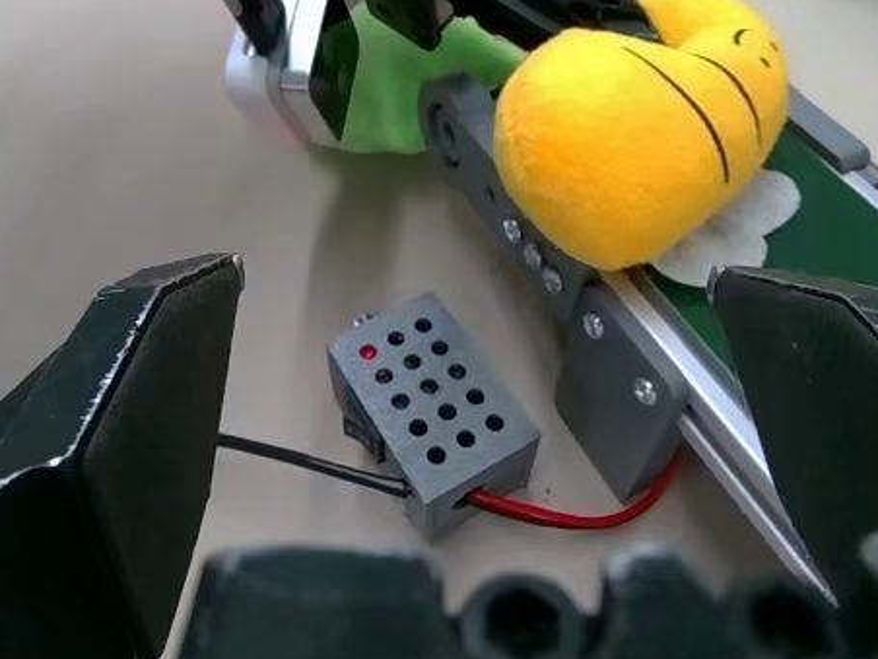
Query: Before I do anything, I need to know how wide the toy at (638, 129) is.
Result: The toy at (638, 129): about 60 mm.
